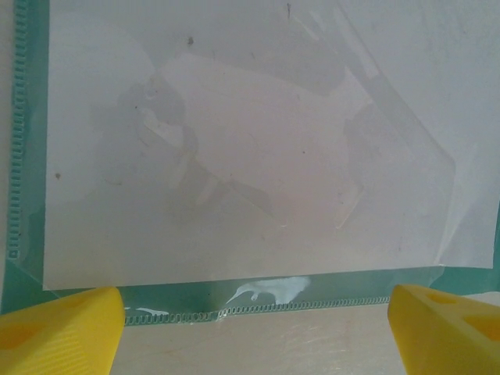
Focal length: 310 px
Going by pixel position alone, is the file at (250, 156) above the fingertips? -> Yes.
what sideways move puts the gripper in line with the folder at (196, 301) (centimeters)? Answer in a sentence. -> Measured left/right from the fingertips, the folder at (196, 301) sits 2.3 centimeters left.
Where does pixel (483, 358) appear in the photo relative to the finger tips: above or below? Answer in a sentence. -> Pixel (483, 358) appears below the finger tips in the photo.
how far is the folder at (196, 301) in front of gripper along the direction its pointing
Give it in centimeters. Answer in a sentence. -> Moving straight along its axis, the tool tip reaches the level of the folder at (196, 301) after 1.9 centimeters.
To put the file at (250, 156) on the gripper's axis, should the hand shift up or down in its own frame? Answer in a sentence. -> In the end effector's frame, the vertical direction toward the file at (250, 156) is up.
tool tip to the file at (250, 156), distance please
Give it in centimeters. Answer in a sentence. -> The file at (250, 156) is located 5.0 centimeters from the end effector's fingertips.
